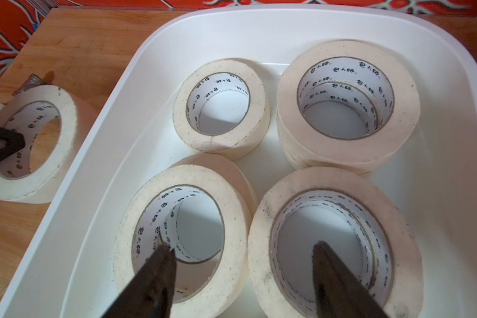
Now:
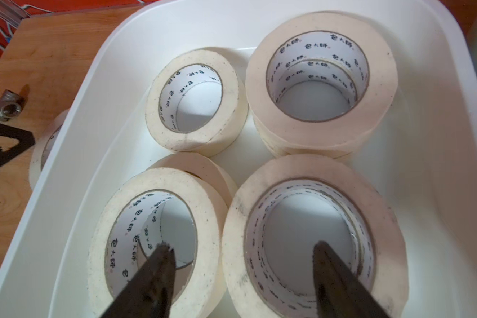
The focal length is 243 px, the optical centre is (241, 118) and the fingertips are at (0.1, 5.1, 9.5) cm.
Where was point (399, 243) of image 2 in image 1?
[416, 257]
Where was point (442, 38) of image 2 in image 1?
[463, 78]
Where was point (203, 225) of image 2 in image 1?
[231, 223]
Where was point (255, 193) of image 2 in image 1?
[282, 198]
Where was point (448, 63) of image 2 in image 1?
[468, 101]
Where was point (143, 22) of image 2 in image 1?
[181, 27]
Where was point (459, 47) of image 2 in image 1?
out of view
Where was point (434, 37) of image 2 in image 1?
[455, 76]
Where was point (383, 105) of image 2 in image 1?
[405, 132]
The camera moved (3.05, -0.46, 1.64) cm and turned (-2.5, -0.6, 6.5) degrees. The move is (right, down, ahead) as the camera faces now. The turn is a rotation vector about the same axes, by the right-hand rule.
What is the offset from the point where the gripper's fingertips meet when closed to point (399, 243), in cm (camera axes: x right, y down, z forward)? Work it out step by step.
Same point in image 1: (416, 257)
Lens distortion: small
With the camera's turn undone = (416, 257) rotated by (2.5, 0.6, -6.5) degrees = (430, 224)
Shift in x = 430 - 399 = 31 px
Pixels from centre = 430 - 241 = 189 px
Depth = (focal length * move right - pixels from centre * move ahead) / shift = (243 * 3.05 - 189 * 1.64) / 31 = (741.15 - 309.96) / 31 = 431.19 / 31 = 13.9 cm
Right of the camera ≈ 9.1 cm
Down from the camera ≈ 6.7 cm
Offset = (right, down, depth) - fingertips = (9.1, 6.7, 13.9) - (0.1, 5.1, 9.5) = (9.0, 1.6, 4.4) cm
Between the fingers? no
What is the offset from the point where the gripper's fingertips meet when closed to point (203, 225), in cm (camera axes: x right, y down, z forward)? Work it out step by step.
Same point in image 1: (231, 223)
Lens distortion: small
With the camera's turn undone = (231, 223) rotated by (2.5, 0.6, -6.5) degrees = (245, 211)
Shift in x = 245 - 203 = 42 px
Pixels from centre = 245 - 241 = 4 px
Depth = (focal length * move right - pixels from centre * move ahead) / shift = (243 * 3.05 - 4 * 1.64) / 42 = (741.15 - 6.56) / 42 = 734.59 / 42 = 17.5 cm
Right of the camera ≈ -2.7 cm
Down from the camera ≈ 7.2 cm
Offset = (right, down, depth) - fingertips = (-2.7, 7.2, 17.5) - (0.1, 5.1, 9.5) = (-2.8, 2.1, 8.0) cm
Between the fingers? no
